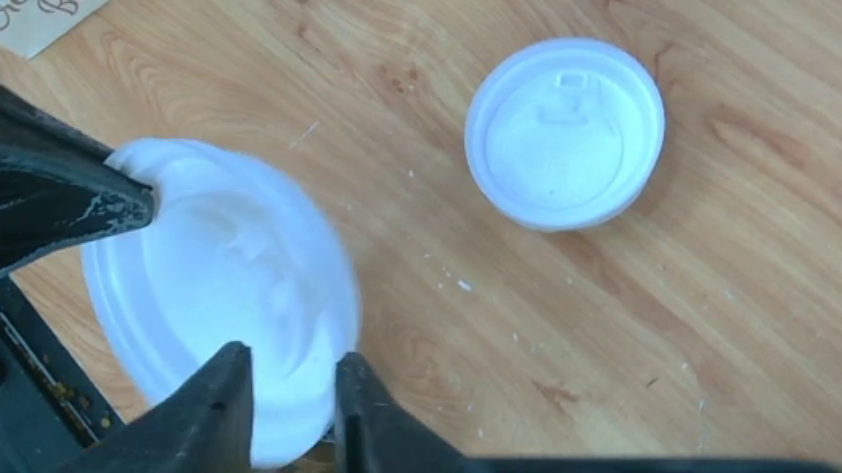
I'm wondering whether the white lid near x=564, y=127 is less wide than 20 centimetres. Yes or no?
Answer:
Yes.
